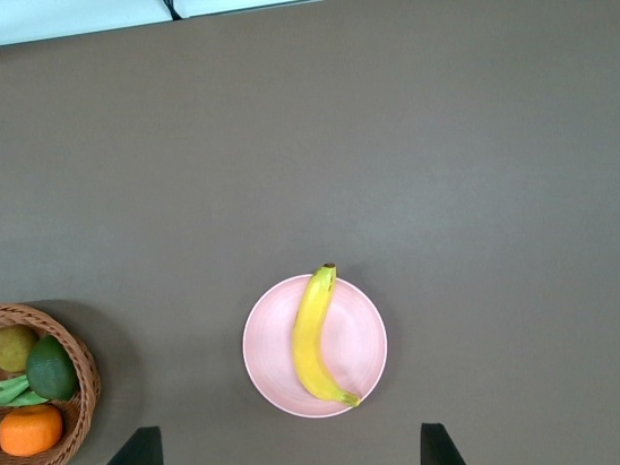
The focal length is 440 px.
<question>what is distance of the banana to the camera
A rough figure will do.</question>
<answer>Approximately 23 inches</answer>
